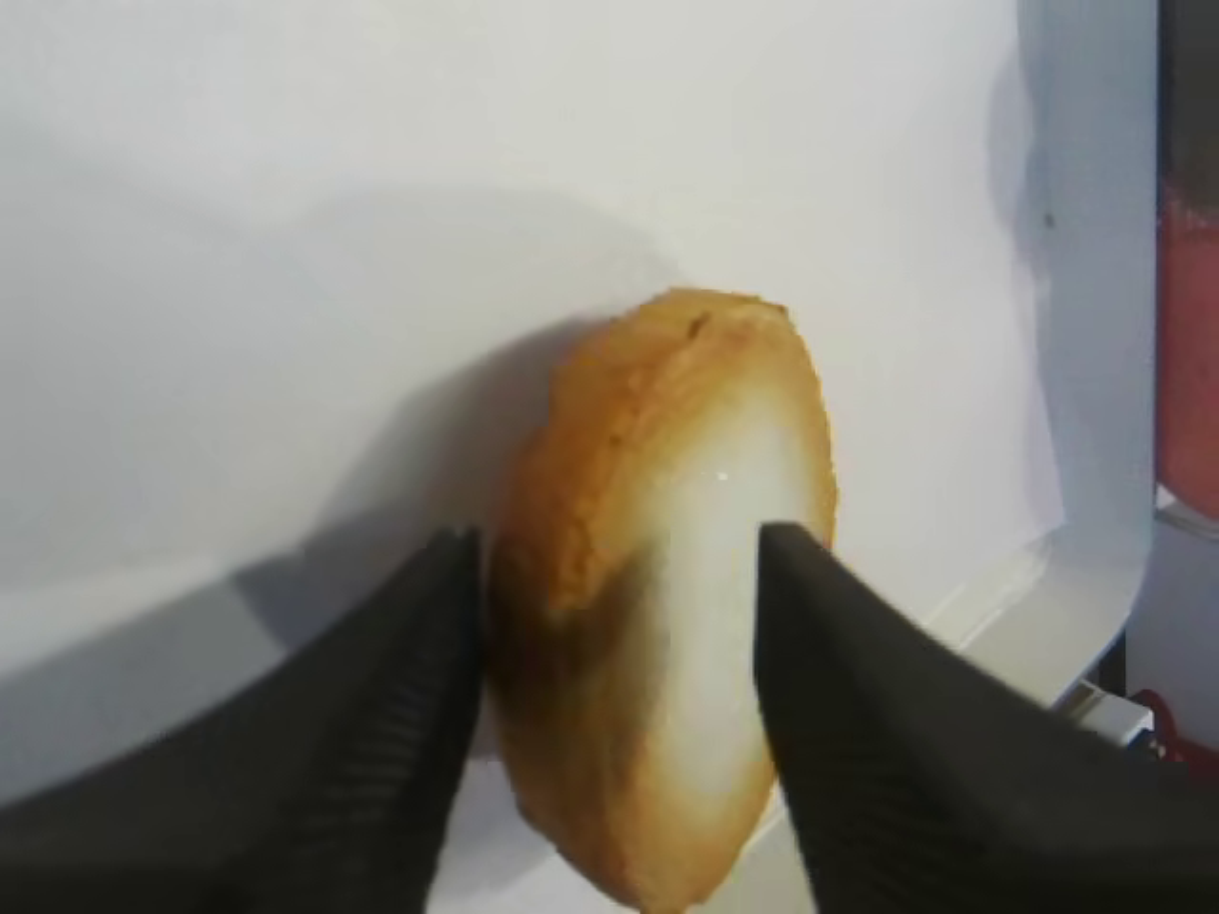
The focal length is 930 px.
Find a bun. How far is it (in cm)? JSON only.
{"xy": [677, 629], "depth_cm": 12.7}
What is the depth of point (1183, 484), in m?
0.267
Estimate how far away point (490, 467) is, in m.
0.151
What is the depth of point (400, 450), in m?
0.140
